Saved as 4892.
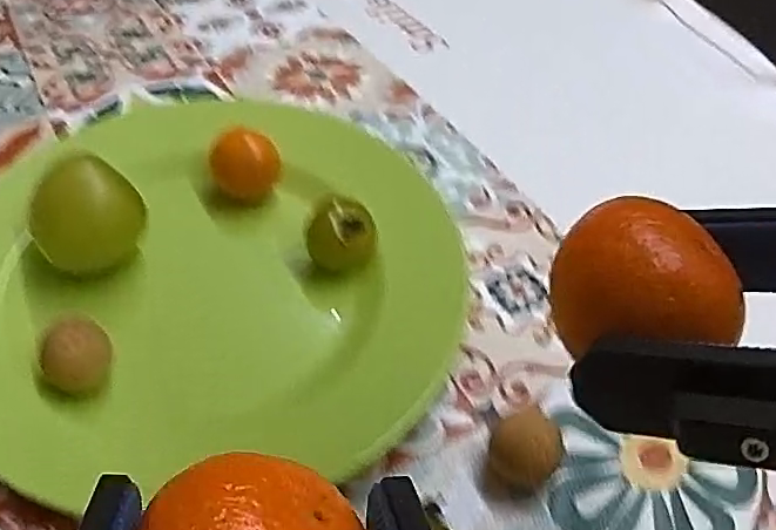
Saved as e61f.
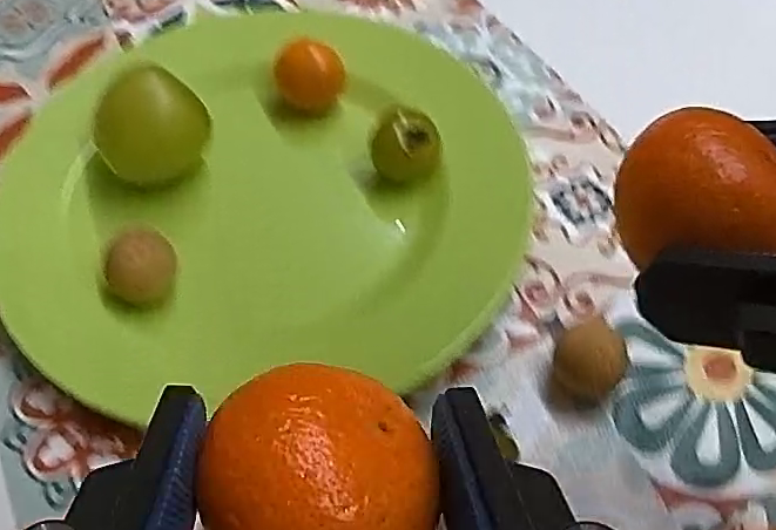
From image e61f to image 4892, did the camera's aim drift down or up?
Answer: Up.
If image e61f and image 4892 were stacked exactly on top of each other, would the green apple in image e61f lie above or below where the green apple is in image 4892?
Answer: Above.
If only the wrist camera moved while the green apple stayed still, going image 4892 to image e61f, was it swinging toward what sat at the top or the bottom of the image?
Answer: The bottom.
